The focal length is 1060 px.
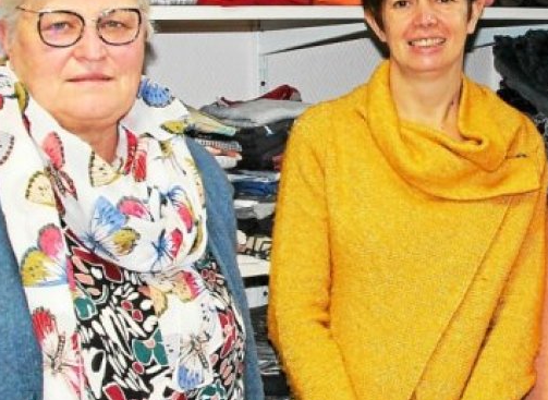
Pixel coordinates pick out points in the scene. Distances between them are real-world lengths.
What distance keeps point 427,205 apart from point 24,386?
0.77 m

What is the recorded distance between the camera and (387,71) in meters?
1.96

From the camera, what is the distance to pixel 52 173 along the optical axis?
5.00ft

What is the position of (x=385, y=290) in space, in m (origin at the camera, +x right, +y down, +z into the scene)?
(0.19, 0.16, 1.84)

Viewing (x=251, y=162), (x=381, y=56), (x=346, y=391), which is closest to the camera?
(x=346, y=391)

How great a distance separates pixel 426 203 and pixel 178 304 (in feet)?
1.67

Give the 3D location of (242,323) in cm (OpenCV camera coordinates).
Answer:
(-5, 20, 173)

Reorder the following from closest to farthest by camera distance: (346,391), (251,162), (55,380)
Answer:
1. (55,380)
2. (346,391)
3. (251,162)

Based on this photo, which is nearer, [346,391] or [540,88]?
[346,391]

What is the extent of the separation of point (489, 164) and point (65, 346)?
82 centimetres

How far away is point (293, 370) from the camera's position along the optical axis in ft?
6.04

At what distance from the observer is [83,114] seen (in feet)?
5.04

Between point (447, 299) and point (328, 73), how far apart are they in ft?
4.64

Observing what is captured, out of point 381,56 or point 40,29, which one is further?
point 381,56

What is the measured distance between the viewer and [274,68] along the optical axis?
2992 millimetres

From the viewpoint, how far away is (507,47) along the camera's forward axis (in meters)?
2.86

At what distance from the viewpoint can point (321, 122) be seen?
6.35 feet

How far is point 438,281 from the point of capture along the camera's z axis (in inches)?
72.0

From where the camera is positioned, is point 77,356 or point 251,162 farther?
point 251,162

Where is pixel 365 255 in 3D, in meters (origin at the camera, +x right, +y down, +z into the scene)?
(0.16, 0.10, 1.84)

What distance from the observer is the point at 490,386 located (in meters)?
1.82

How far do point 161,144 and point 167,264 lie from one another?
234 millimetres

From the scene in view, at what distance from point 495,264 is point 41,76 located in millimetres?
829
